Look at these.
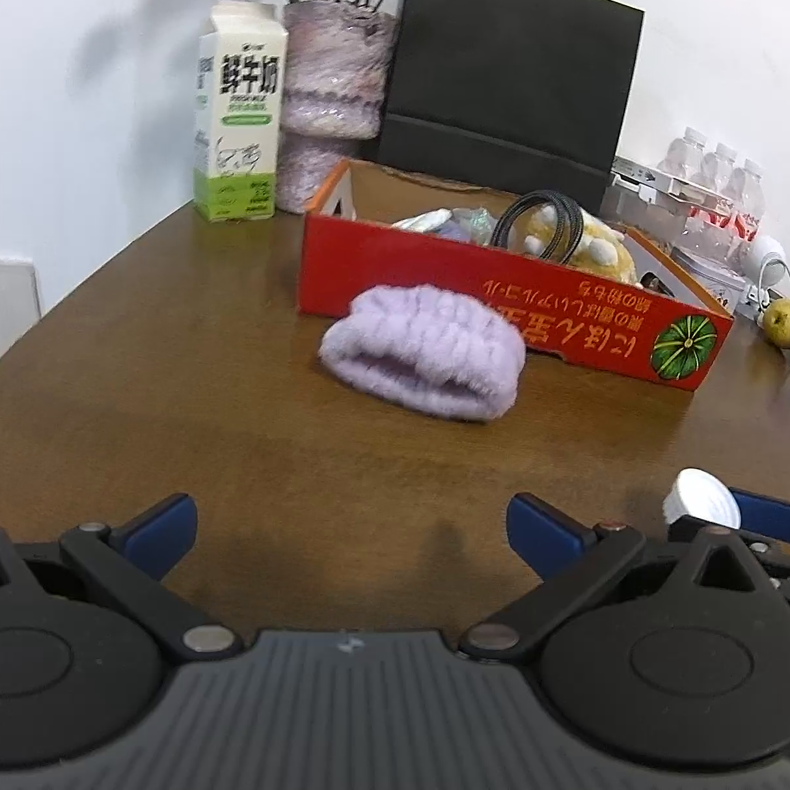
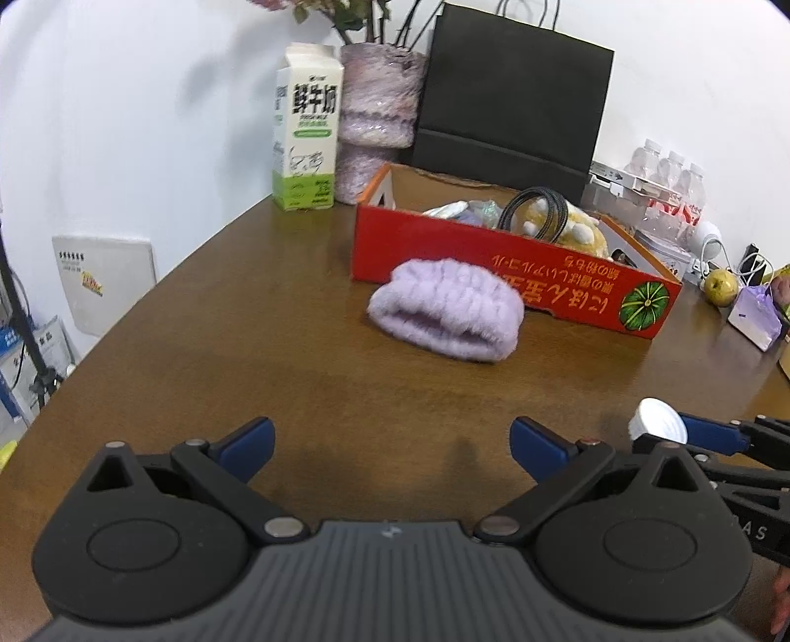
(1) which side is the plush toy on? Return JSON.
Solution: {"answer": "right"}
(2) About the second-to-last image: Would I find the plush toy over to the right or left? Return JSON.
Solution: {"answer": "right"}
